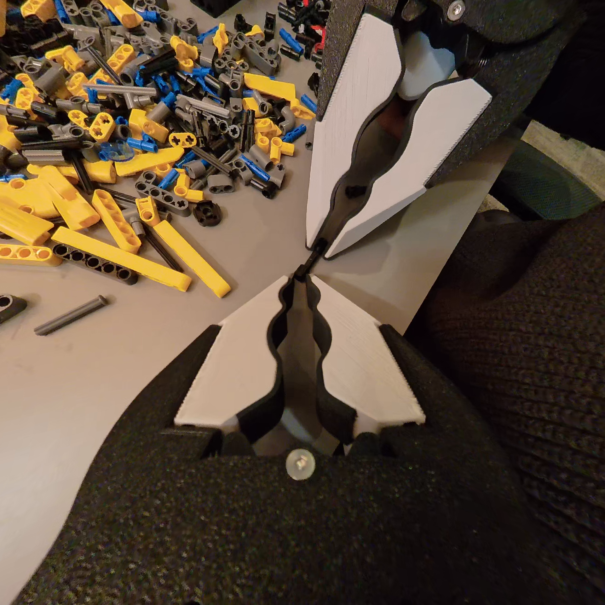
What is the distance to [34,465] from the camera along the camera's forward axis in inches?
4.39

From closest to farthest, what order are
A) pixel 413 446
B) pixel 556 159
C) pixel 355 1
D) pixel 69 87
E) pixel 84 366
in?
1. pixel 413 446
2. pixel 355 1
3. pixel 84 366
4. pixel 69 87
5. pixel 556 159

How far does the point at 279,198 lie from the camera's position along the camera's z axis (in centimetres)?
16.9

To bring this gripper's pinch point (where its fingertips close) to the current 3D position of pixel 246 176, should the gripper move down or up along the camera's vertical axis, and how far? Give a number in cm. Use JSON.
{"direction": "up", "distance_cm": 6.5}

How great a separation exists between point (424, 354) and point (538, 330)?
0.200 feet

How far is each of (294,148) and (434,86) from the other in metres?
0.097

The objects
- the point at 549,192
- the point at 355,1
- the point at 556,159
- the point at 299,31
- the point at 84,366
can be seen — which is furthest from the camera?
the point at 556,159

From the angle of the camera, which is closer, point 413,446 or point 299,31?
point 413,446

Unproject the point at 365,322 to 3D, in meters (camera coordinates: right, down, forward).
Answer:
(0.024, 0.008, 0.097)

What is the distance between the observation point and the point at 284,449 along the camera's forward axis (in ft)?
0.432

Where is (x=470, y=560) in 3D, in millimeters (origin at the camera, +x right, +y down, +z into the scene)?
(27, 41, 40)

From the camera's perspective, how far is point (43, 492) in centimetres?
11.0

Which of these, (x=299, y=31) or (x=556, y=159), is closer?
(x=299, y=31)

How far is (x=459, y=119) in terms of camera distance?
0.370ft

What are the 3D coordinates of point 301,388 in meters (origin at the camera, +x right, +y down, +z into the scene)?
(0.000, 0.048, 0.141)

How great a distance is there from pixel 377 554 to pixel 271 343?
0.058 meters

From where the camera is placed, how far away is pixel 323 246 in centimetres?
16.1

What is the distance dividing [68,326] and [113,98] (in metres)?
0.137

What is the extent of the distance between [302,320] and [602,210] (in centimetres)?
18.5

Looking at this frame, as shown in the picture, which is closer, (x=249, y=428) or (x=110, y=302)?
(x=249, y=428)

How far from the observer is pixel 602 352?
0.098m

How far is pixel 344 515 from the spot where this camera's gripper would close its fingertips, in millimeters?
120

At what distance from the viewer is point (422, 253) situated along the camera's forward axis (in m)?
0.180

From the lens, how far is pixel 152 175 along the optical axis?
15.0 cm

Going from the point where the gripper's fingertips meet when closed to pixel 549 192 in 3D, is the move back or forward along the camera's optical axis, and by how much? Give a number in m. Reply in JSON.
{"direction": "forward", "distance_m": 0.151}

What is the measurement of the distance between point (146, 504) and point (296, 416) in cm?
9.8

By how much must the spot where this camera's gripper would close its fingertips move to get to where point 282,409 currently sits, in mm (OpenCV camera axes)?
(-6, 48, -74)
